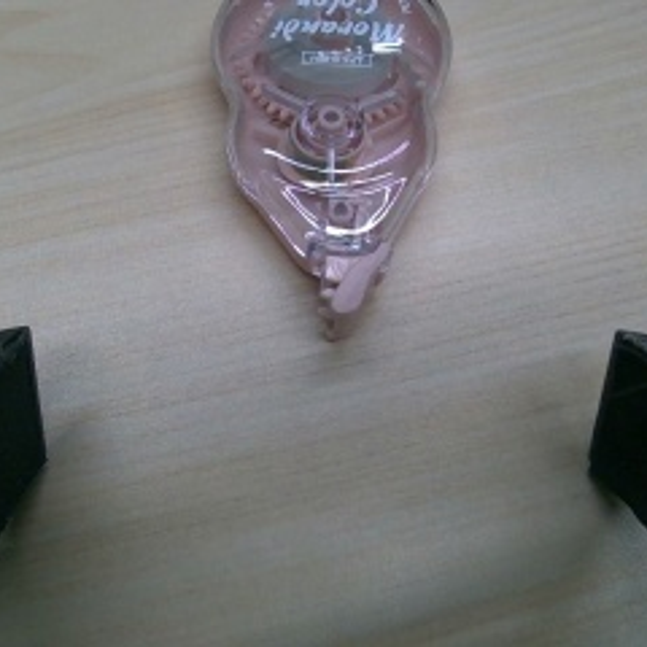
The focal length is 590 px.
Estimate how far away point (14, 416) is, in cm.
7.9
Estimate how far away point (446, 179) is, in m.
0.124
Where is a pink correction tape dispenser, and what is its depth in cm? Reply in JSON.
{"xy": [330, 63], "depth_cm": 11.9}
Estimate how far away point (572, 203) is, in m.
0.121
